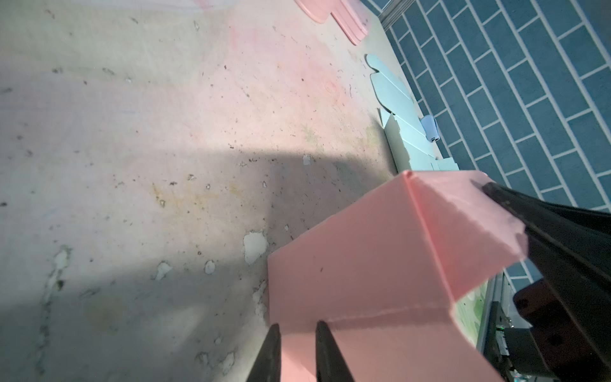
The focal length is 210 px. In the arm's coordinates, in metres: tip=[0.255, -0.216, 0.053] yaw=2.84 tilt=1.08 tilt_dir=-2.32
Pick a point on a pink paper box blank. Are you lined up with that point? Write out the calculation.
Pink paper box blank: at (378, 271)
Where the gripper would land if it went straight down: (246, 330)
Offset right in the picture ≈ 0.007 m
Offset up in the picture ≈ 0.019 m
Picture right, in the arm's axes = (cos(yaw), sin(yaw)) = (cos(2.84), sin(2.84)) = (-0.955, 0.297)
Picture up, in the arm's axes = (-sin(yaw), cos(yaw)) = (-0.297, -0.955)
Move = offset right × picture right + offset up × picture up = 0.007 × (-0.955, 0.297) + 0.019 × (-0.297, -0.955) = (-0.012, -0.016) m
Target = tip + move = (0.255, -0.216) + (-0.012, -0.016) = (0.243, -0.232) m
Length of the move = √((-0.012)² + (-0.016)²) = 0.02000 m
Lined up (within 0.02 m)? 0.02000 ≥ 0.02, so no
